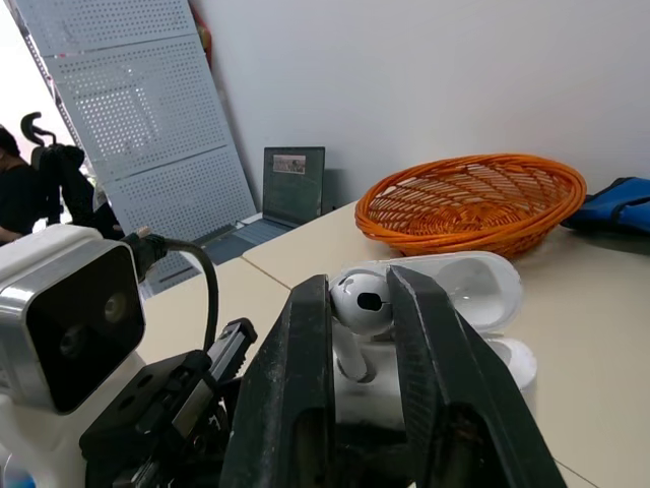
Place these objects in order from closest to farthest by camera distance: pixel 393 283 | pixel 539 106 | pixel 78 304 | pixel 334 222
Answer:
pixel 393 283 < pixel 78 304 < pixel 539 106 < pixel 334 222

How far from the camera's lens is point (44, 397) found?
0.11 meters

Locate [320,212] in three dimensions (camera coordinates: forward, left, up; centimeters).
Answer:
(101.5, 1.8, 8.1)

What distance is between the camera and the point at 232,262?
0.68m

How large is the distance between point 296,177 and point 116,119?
69.2 cm

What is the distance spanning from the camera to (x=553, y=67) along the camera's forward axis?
54.7 centimetres

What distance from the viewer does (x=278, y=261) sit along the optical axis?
64.1 centimetres

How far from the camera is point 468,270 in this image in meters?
0.11

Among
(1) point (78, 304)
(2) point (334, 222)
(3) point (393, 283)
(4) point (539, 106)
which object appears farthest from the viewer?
(2) point (334, 222)

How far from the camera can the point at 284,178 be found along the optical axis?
1180 mm

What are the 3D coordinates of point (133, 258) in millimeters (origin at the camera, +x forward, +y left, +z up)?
(144, 71, -5)

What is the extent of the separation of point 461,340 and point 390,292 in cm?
2.6

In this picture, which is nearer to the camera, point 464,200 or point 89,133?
point 464,200

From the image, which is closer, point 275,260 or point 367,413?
point 367,413

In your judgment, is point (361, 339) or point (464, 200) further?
point (464, 200)

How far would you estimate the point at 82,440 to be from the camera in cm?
12.7

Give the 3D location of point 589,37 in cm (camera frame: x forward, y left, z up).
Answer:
(50.2, -33.7, 26.6)

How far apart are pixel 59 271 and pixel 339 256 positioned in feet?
1.63

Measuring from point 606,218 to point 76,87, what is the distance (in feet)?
4.76

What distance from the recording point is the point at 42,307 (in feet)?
0.34

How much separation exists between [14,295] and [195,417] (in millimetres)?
69

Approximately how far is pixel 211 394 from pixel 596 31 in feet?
2.01

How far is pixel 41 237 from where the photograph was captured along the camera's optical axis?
0.13 metres
